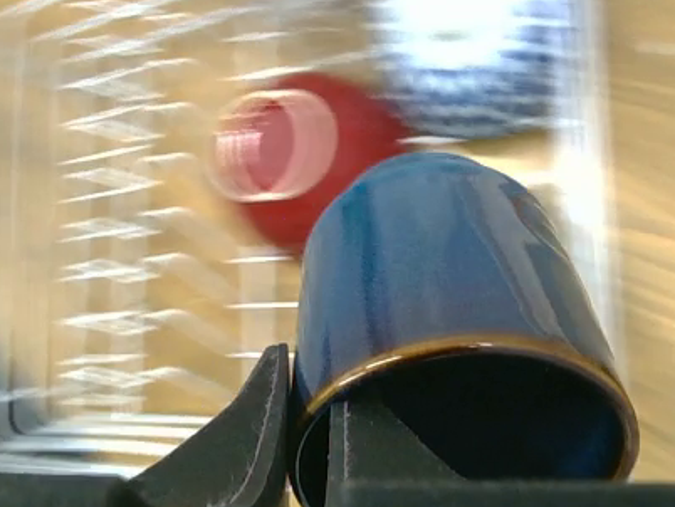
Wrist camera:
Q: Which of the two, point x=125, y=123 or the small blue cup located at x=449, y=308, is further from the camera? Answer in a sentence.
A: Of point x=125, y=123 and the small blue cup located at x=449, y=308, the one with the larger depth is point x=125, y=123.
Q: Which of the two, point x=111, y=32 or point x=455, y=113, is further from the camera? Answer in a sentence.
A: Of point x=111, y=32 and point x=455, y=113, the one with the larger depth is point x=111, y=32.
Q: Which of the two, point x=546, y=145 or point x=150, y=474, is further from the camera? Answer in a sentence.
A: Of point x=546, y=145 and point x=150, y=474, the one with the larger depth is point x=546, y=145.
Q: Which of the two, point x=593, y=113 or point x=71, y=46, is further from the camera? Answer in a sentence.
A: Of point x=593, y=113 and point x=71, y=46, the one with the larger depth is point x=71, y=46.
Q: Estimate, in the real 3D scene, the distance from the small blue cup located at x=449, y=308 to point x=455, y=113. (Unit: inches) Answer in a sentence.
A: The distance of the small blue cup located at x=449, y=308 from point x=455, y=113 is about 10 in.
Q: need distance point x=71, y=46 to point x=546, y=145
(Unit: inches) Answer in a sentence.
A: The vector from point x=71, y=46 to point x=546, y=145 has a length of 16 in.
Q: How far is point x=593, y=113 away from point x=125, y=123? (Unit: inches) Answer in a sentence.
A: The vector from point x=593, y=113 to point x=125, y=123 has a length of 13 in.
